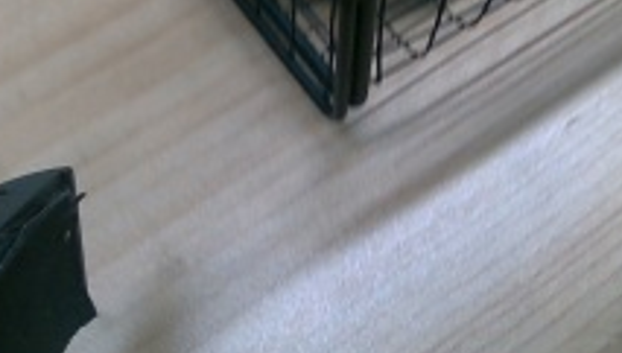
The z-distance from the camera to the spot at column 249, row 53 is 6 inches.
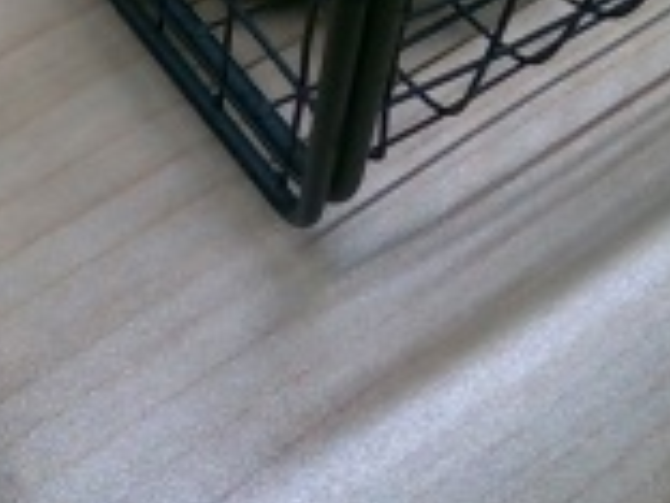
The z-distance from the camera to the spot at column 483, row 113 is 5 inches.
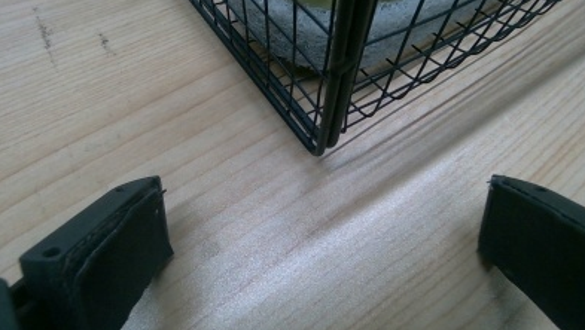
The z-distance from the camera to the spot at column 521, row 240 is 3 inches.
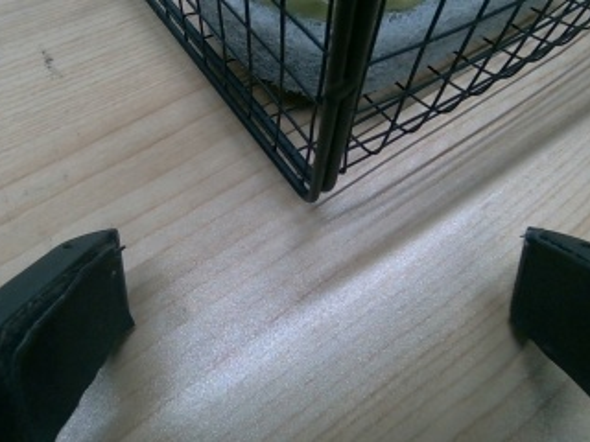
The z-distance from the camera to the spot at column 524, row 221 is 4 inches.
